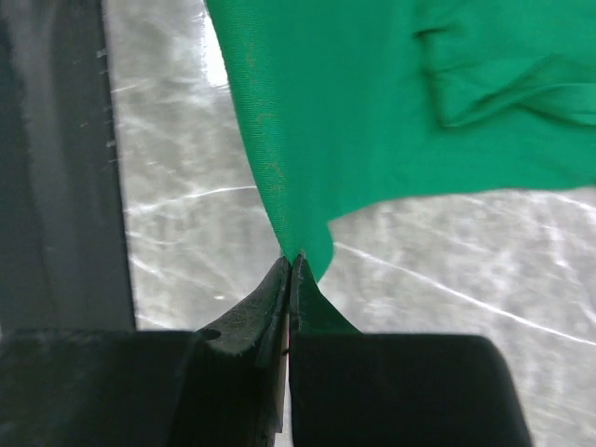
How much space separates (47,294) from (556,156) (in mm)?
424

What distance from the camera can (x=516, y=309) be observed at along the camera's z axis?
1.023ft

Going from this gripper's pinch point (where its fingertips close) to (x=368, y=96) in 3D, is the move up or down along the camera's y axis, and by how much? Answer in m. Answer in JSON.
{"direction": "up", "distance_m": 0.105}

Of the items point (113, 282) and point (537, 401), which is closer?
point (113, 282)

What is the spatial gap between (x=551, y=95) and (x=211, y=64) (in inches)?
9.54

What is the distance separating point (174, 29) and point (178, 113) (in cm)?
5.8

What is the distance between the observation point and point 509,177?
28.0cm

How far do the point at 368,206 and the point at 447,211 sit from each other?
0.064 meters

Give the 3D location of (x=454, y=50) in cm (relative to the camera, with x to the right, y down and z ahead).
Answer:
(10.4, -11.9, 25.3)

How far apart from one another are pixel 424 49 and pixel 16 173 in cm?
31.9

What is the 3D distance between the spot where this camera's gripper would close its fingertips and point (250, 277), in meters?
0.164

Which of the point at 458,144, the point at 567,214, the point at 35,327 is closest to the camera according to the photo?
the point at 458,144

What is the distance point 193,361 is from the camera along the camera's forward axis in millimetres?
34

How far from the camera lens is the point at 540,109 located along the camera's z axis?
0.258m

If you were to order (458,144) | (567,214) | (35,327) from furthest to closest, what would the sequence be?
(35,327) → (567,214) → (458,144)

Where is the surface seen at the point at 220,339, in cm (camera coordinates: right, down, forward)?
(-1.7, 2.3, 7.2)

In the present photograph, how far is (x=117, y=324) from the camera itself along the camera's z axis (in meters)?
0.315

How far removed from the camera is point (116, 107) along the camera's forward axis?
0.273 metres

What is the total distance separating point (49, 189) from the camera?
11.20 inches

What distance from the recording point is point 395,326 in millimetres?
316

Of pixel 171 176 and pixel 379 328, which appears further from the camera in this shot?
pixel 379 328

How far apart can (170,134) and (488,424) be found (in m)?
0.287

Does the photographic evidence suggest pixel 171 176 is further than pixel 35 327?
No

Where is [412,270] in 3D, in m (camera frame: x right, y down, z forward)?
(0.089, 0.040, 0.303)

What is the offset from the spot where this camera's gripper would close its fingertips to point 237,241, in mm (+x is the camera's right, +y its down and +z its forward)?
(-49, -2, 149)

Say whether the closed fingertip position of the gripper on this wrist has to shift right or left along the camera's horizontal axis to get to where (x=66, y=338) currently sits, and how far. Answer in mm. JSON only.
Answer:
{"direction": "left", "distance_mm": 17}

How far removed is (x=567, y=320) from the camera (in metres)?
0.314
